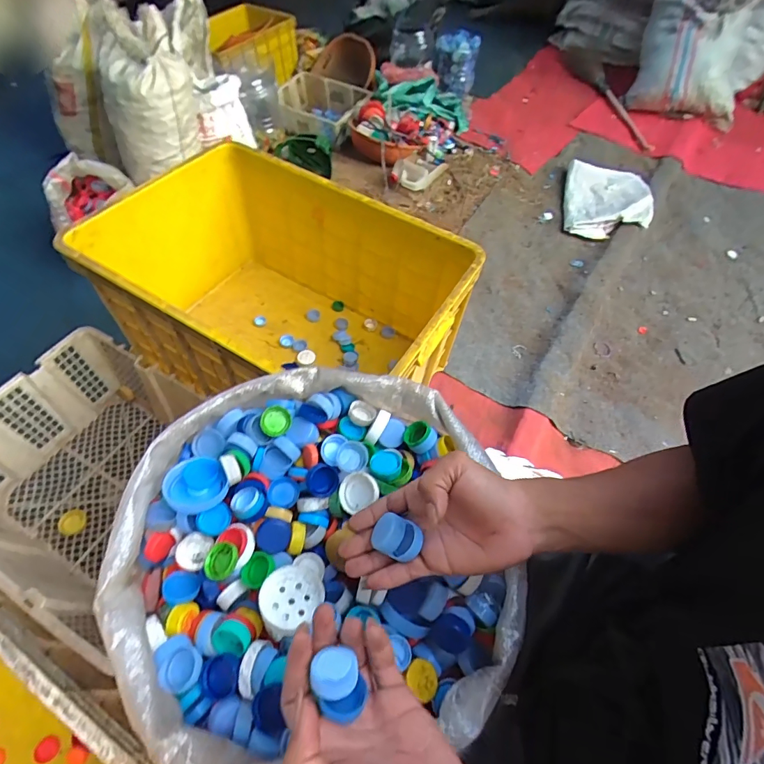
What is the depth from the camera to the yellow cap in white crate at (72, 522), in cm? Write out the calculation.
Opposite edges: (57, 523), (86, 523)
Actual size across the line of sight ≈ 5.1 cm
Size in pixels = 86 - 57 = 29 px
Focal length ≈ 430 px
Depth = focal length · actual size / size in pixels = 430 · 5.1 / 29 = 75.6 cm
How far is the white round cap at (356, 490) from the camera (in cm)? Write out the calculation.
Opposite edges: (339, 501), (375, 480)
Actual size across the line of sight ≈ 4.2 cm
Size in pixels = √((375 - 339)² + (501 - 480)²) = 42 px
Depth = focal length · actual size / size in pixels = 430 · 4.2 / 42 = 43.0 cm
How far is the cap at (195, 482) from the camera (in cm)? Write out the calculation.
Opposite edges: (161, 486), (229, 485)
Actual size across the line of sight ≈ 6.7 cm
Size in pixels = √((229 - 161)² + (486 - 485)²) = 68 px
Depth = focal length · actual size / size in pixels = 430 · 6.7 / 68 = 42.4 cm
